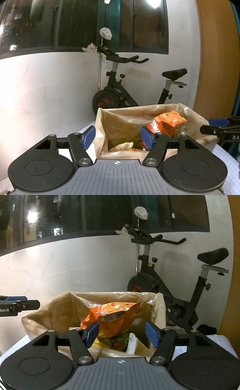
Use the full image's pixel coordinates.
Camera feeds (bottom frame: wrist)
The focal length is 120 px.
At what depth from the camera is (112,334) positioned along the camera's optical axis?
22.2 centimetres

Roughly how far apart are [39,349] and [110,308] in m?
0.172

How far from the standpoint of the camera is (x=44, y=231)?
1.009 metres

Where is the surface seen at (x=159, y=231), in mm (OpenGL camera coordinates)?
(479, 743, -1342)

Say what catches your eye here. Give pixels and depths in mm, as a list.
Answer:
- checked cloth [223,342]: 339 mm

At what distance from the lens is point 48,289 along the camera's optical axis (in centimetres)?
102.6

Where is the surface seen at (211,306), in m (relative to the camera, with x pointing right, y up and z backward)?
(0.826, -0.126, -0.911)

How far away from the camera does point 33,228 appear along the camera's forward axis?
0.935 m

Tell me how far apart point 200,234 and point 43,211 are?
156.7cm

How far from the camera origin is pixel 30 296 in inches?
36.77

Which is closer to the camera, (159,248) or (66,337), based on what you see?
(66,337)

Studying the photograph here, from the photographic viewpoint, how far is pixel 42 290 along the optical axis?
996mm

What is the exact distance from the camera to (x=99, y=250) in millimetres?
1245

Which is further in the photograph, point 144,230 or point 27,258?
point 144,230

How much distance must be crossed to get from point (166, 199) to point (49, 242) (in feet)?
4.542

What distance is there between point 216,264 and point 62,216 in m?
1.516

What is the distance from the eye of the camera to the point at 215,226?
2.271 feet

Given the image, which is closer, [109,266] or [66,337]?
[66,337]
